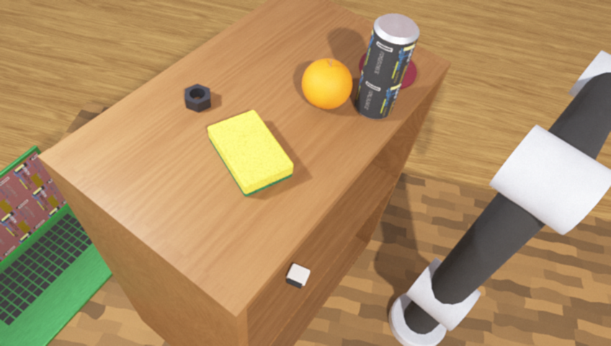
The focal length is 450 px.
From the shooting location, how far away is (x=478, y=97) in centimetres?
265.6

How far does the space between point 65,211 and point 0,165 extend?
4.073ft

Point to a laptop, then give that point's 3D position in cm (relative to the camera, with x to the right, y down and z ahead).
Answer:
(41,256), at (-62.6, 19.9, 107.4)

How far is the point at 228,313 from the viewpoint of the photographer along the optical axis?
45.5 centimetres

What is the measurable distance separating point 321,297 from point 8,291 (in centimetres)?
71.1

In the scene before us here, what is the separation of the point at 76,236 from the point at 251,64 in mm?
738

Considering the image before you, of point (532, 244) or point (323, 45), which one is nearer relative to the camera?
point (323, 45)

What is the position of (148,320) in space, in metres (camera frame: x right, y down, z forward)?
(-0.324, 0.305, 0.937)

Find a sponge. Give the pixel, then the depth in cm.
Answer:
(250, 153), 52.9 cm

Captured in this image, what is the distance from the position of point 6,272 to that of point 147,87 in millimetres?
733

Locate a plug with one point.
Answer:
[297,276]

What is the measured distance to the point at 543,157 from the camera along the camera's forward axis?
55.7 cm

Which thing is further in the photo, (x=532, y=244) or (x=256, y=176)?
(x=532, y=244)

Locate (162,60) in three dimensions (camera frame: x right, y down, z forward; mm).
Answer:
(-818, -641, 2589)

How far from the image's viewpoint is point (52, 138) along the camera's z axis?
2206 millimetres

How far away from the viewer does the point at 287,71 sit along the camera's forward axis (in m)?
0.652

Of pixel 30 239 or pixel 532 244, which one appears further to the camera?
pixel 532 244

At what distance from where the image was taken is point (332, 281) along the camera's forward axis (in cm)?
110.4

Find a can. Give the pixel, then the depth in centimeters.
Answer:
[385,65], 53.1 centimeters

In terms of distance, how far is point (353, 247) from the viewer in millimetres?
1162

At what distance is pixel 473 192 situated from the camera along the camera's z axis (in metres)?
1.320
